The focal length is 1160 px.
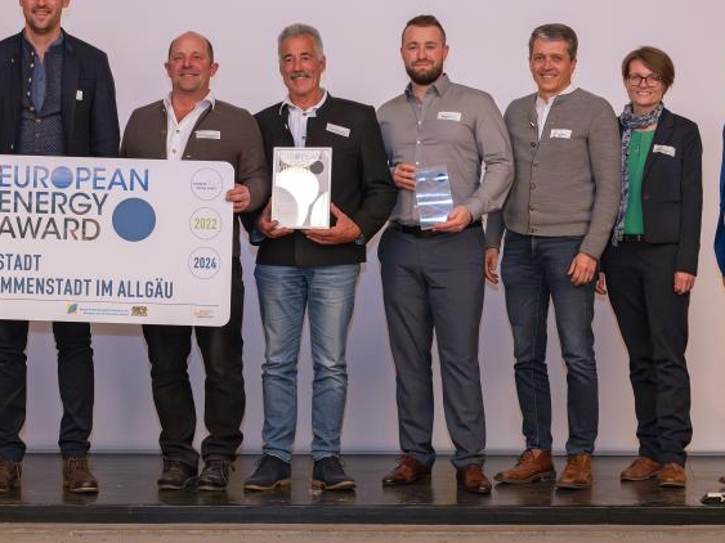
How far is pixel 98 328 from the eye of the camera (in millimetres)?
5540

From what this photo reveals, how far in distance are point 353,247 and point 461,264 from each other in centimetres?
40

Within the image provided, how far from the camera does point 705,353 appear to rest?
5.67 meters

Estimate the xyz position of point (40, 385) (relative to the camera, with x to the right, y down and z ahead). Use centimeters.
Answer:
(-155, 55, 552)

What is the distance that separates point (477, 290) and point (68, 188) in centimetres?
150

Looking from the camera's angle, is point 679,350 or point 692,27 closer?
point 679,350

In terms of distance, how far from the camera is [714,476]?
15.4ft

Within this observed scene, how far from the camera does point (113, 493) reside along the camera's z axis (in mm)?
4003

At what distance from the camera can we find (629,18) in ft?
18.6

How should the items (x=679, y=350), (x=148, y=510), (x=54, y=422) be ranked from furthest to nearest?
1. (x=54, y=422)
2. (x=679, y=350)
3. (x=148, y=510)

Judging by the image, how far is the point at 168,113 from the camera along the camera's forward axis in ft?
13.7

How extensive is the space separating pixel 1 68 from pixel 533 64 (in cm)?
190

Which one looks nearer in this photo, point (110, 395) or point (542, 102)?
point (542, 102)

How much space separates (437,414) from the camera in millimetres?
5625

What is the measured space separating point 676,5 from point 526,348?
2167 mm

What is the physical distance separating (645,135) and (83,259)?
212cm

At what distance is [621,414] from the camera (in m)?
5.61

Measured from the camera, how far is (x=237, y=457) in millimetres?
5246

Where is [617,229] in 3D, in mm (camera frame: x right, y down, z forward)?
(946, -155, 4375)

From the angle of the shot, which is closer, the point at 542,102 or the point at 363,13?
the point at 542,102

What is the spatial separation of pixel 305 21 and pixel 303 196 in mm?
1852

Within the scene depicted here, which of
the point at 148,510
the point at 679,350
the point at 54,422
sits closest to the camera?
the point at 148,510

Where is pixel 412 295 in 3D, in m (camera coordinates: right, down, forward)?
(0.18, 0.09, 4.24)
